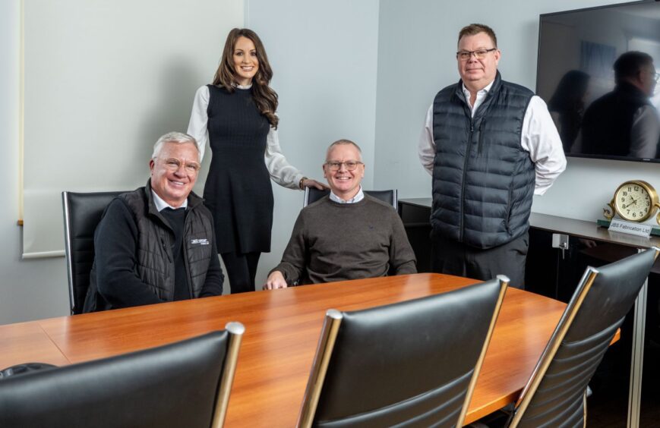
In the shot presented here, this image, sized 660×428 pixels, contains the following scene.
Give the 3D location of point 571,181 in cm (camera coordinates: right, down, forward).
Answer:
(131, -17, 329)

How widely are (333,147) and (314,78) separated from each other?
1977 mm

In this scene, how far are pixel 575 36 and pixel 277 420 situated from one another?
9.13ft

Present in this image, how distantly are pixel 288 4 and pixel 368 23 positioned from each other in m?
0.72

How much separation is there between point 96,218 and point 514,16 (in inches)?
105

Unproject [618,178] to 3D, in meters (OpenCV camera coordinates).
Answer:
(1.46, -0.18, 3.06)

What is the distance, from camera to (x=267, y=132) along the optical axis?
3242 mm

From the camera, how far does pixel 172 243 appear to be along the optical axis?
6.84 ft

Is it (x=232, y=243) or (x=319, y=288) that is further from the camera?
(x=232, y=243)

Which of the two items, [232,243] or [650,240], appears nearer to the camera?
[650,240]

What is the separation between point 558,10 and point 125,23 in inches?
96.9

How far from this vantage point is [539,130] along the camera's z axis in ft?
8.70

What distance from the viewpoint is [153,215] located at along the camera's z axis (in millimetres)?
2047

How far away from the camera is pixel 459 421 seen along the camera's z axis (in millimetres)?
1092

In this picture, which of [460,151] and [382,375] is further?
[460,151]

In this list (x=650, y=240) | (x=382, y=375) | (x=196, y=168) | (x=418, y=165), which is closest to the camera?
(x=382, y=375)

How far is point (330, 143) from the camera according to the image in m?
4.61

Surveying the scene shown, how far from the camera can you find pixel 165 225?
6.75 ft

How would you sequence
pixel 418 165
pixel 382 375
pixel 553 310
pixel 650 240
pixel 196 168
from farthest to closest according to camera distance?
1. pixel 418 165
2. pixel 650 240
3. pixel 196 168
4. pixel 553 310
5. pixel 382 375

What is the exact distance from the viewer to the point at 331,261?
97.7 inches

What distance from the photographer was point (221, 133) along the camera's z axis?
10.1 ft

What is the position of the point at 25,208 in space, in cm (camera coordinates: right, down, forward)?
(-167, -3, 334)

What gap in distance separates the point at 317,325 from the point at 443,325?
0.74 metres
